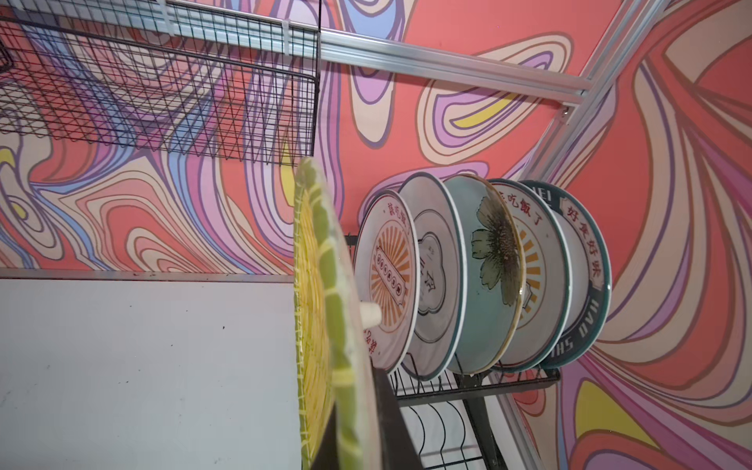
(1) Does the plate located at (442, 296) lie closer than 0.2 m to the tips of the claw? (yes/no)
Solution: Yes.
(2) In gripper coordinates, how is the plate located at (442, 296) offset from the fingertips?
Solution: 0.070 m to the right, 0.074 m down, 0.140 m forward.
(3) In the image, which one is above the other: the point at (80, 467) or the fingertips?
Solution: The fingertips.
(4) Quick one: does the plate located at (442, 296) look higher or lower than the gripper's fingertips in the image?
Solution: Higher.
